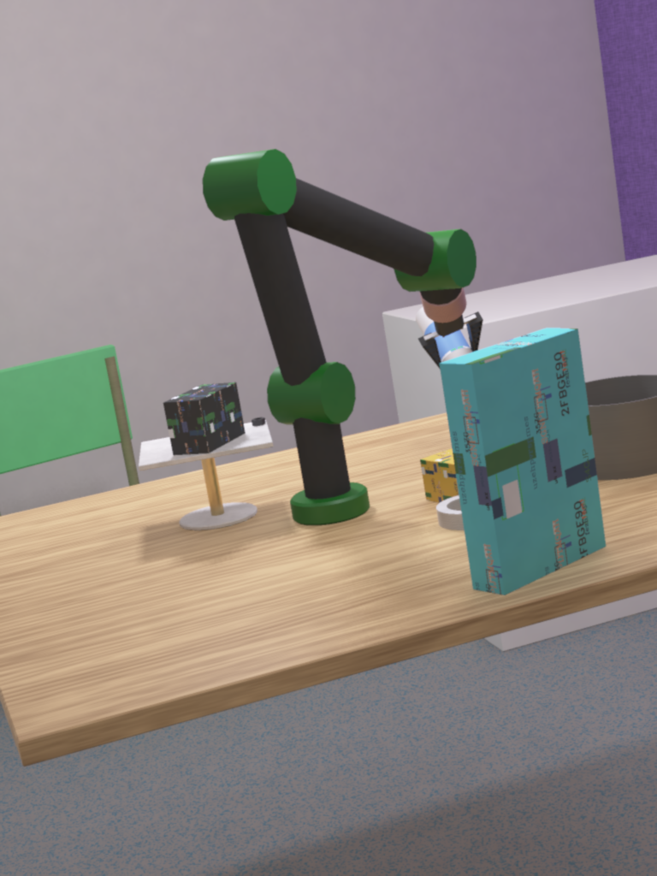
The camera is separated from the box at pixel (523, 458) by 1.83 m.
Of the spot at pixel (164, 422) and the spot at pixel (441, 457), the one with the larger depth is the spot at pixel (164, 422).
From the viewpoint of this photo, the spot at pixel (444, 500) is 2.19 m away.
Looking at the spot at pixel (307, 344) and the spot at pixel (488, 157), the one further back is the spot at pixel (488, 157).
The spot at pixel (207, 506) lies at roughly 2.49 m from the camera.
